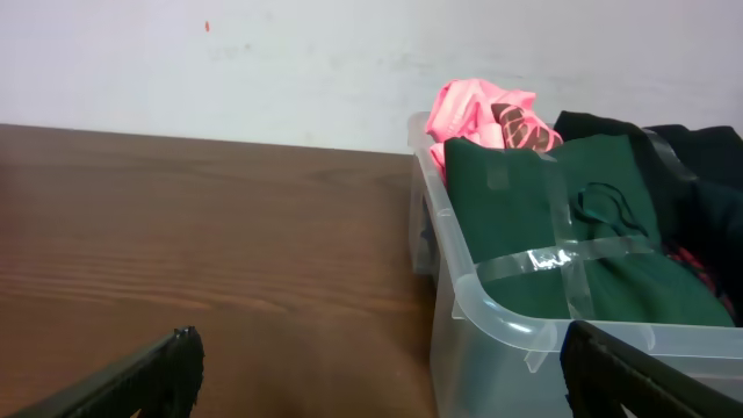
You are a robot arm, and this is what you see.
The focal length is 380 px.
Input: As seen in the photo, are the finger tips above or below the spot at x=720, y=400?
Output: Above.
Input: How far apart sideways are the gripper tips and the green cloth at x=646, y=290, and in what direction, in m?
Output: Right 0.14m.
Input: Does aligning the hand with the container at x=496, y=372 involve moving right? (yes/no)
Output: Yes.
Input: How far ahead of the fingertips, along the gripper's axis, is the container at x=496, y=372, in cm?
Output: Approximately 5cm.
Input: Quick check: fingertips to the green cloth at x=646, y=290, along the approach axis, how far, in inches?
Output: Approximately 3in.
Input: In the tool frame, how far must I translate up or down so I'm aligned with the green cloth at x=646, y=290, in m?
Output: Down 0.05m.
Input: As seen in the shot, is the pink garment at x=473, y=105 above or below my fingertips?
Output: Above.
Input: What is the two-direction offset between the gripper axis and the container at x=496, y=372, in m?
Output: Right 0.06m and down 0.07m.
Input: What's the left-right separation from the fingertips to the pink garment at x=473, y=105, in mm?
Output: Right 86mm.
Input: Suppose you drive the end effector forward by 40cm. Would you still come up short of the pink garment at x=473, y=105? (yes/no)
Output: No.
